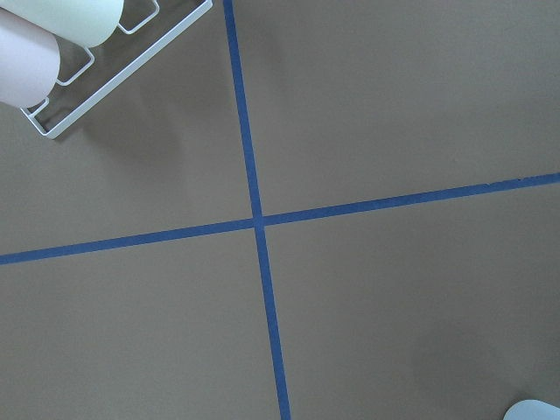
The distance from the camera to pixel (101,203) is 42.3 cm.
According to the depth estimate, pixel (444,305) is 40.0 cm from the camera.
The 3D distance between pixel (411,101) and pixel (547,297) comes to 23.5 cm.
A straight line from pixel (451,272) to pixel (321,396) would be 17.7 cm long.
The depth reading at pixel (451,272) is 40.2 cm.
